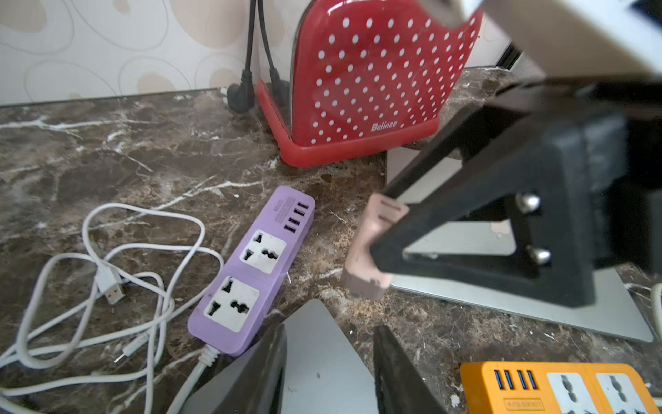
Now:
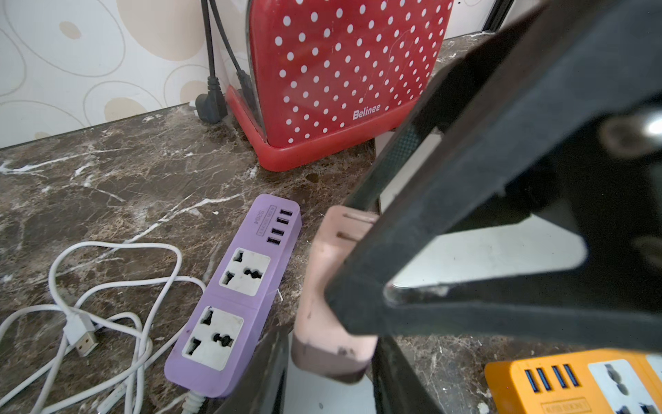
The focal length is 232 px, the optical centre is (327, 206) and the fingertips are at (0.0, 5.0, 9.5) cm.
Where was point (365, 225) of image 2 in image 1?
[398, 212]
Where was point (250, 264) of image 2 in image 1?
[267, 246]
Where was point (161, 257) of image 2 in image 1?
[184, 227]
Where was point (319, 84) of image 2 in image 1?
[348, 96]
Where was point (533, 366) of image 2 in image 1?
[502, 368]
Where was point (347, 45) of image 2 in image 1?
[378, 66]
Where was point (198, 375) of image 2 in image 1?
[216, 333]
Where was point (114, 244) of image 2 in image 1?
[142, 209]
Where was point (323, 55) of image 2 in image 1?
[356, 72]
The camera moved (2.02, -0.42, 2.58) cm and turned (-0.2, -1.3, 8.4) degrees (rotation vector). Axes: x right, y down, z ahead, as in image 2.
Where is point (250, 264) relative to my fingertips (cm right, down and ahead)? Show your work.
Same point in image 1: (267, 246)
Lens distortion: small
Corrected for the turn = (267, 246) rotated by (0.2, 1.3, -8.4) degrees = (279, 253)
Disparity in x = 279 − 250 = 29 px
Pixels from centre = 279 − 327 = -48 px
Depth = (focal length × move right − pixels from centre × move ahead) / disparity = (232 × 2.02 − (-48) × 2.58) / 29 = (468.64 − (-123.84)) / 29 = 592.48 / 29 = 20.4 cm
Right of the camera ≈ -6.8 cm
Down from the camera ≈ 4.8 cm
Offset = (right, down, depth) − fingertips = (-6.8, 4.8, 20.4) − (0.0, 5.0, 9.5) = (-6.8, -0.2, 10.9) cm
Would closing now pinch that exact spot? no
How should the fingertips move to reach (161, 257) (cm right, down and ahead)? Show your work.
Same point in image 1: (184, 227)
Lens distortion: small
Corrected for the turn = (184, 227) rotated by (0.2, 1.3, -8.4) degrees = (196, 246)
Disparity in x = 196 − 161 = 35 px
Pixels from centre = 196 − 327 = -131 px
Depth = (focal length × move right − pixels from centre × move ahead) / disparity = (232 × 2.02 − (-131) × 2.58) / 35 = (468.64 − (-337.98)) / 35 = 806.62 / 35 = 23.0 cm
Right of the camera ≈ -16.5 cm
Down from the camera ≈ 4.7 cm
Offset = (right, down, depth) − fingertips = (-16.5, 4.7, 23.0) − (0.0, 5.0, 9.5) = (-16.5, -0.3, 13.5) cm
Would closing now pinch that exact spot? no
